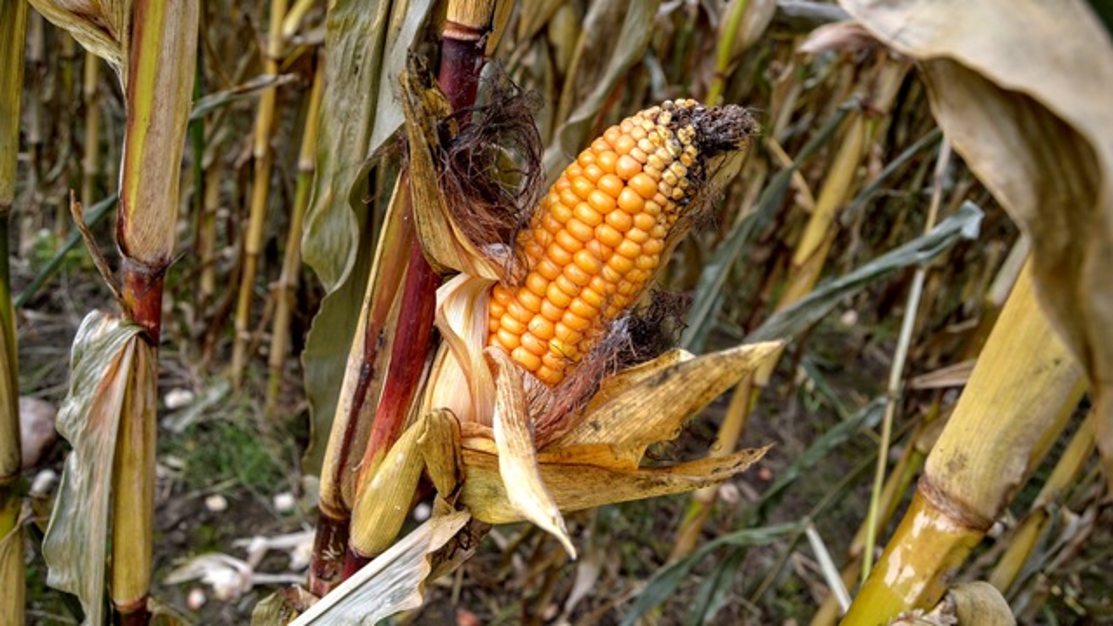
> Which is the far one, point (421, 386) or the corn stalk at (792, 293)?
The corn stalk at (792, 293).
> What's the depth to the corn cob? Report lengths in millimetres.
411 mm.
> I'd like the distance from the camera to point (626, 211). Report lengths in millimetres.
409 mm.
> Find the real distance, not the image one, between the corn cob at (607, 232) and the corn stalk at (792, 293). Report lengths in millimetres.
432 mm.
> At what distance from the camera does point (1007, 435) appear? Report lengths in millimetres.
356 mm.
